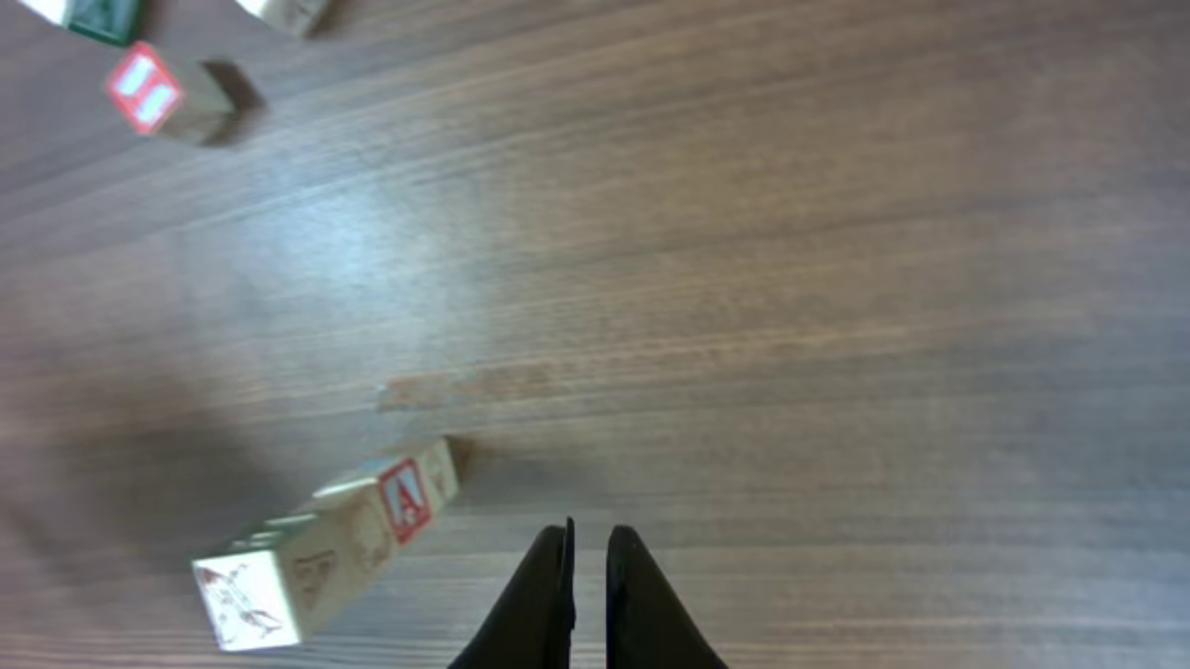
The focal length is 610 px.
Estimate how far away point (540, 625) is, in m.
0.063
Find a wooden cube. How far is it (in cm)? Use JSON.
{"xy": [168, 93], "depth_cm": 26.5}
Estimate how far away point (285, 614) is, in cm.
17.7
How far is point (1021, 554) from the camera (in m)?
0.244
